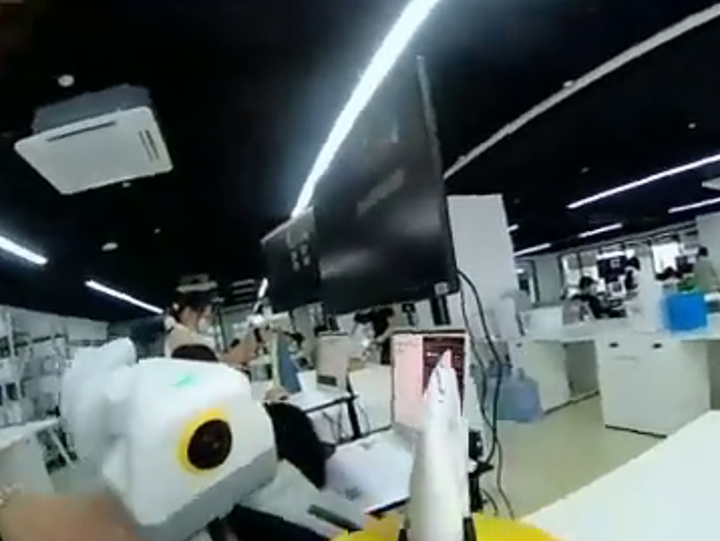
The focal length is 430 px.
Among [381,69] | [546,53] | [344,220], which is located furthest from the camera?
[546,53]

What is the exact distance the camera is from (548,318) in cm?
356.9

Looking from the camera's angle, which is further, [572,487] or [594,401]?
[594,401]

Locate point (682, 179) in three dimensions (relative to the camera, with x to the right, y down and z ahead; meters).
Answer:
(3.970, -1.340, 4.160)

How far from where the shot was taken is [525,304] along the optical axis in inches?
155.29

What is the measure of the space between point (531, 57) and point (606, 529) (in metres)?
2.825

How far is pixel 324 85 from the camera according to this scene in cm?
261.4

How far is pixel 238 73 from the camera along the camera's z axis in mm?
2354

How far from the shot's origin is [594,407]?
3.241 m

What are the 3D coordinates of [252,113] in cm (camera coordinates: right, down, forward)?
(-79.0, -111.7, 280.8)

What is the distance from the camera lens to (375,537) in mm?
86

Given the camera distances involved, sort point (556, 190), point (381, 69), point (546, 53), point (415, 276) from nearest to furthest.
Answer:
point (415, 276)
point (381, 69)
point (546, 53)
point (556, 190)

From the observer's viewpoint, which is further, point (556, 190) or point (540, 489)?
point (556, 190)

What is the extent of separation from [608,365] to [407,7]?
8.755ft

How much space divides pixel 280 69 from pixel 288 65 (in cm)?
5.7

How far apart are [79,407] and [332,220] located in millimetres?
865

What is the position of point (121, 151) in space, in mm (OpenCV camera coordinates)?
(-1604, -827, 2427)

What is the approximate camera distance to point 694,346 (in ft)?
6.752

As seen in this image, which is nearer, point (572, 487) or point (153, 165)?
point (572, 487)

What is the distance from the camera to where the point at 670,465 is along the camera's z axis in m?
0.635

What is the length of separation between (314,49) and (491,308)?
9.948 feet

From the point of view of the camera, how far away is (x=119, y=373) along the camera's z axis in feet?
0.502

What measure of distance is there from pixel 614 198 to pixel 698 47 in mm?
3065
